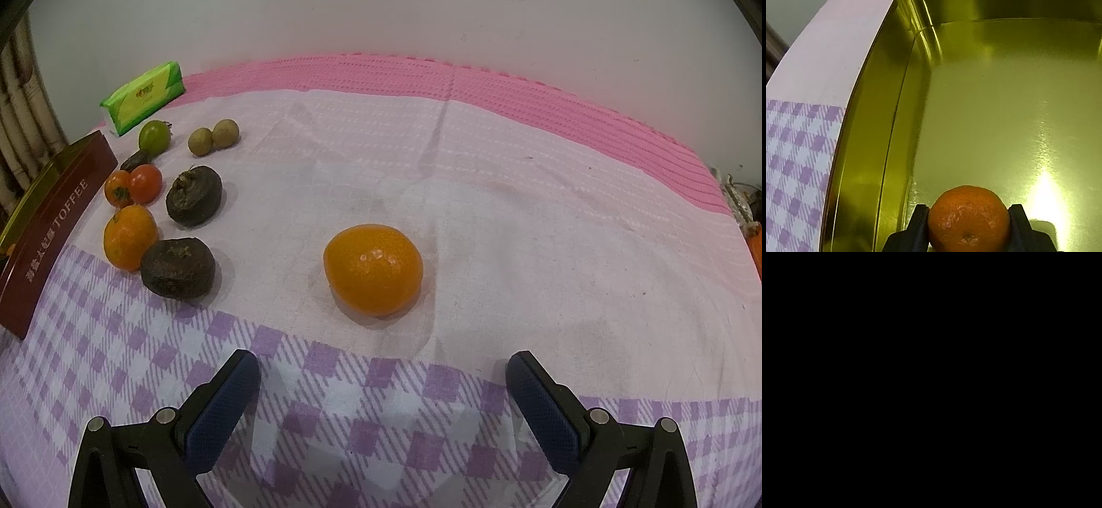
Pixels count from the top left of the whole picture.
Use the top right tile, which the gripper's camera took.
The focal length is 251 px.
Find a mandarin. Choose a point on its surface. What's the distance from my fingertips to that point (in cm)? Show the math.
Where the fingertips would meet: at (967, 213), depth ≈ 13.1 cm
Mandarin: at (969, 226), depth ≈ 9.9 cm
Ahead = object depth − fingertip depth = 9.9 − 13.1 = -3.2 cm
Right of the fingertips ≈ 0.1 cm
Down from the fingertips ≈ -0.3 cm
Distance = √(ahead² + right² + down²) = √((-3.2)² + 0.1² + (-0.3)²) = 3.2 cm
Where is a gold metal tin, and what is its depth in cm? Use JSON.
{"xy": [1027, 115], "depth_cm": 14.8}
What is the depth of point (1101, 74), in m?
0.15
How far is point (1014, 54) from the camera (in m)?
0.17
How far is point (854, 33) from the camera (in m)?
0.22
